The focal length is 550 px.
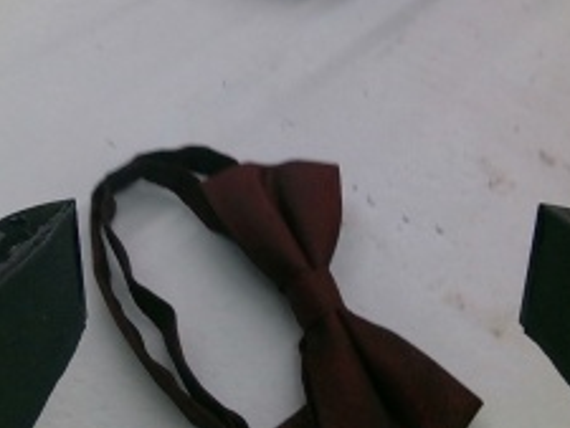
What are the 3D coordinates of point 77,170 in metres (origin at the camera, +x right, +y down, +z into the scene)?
(-0.090, -0.019, 0.231)

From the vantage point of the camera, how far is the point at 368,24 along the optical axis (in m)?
0.315

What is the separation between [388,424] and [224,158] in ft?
0.386

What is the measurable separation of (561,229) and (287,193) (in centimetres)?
12.8

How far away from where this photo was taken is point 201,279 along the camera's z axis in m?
0.208

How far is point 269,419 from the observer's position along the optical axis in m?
0.180

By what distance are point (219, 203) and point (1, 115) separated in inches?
4.82

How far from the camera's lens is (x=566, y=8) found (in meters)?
0.346

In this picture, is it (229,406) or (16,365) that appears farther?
(229,406)

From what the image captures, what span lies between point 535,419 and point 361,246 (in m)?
0.084

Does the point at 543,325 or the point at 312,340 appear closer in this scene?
the point at 543,325

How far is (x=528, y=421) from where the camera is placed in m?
0.190

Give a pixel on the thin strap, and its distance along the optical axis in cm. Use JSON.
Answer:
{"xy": [148, 305], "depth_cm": 18.5}

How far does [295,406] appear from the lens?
0.184 metres

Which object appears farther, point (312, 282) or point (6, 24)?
point (6, 24)

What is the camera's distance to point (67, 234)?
3.38 inches

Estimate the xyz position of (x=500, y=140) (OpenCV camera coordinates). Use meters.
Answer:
(0.103, -0.035, 0.270)

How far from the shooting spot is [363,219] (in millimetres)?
233

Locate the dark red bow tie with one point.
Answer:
(320, 327)
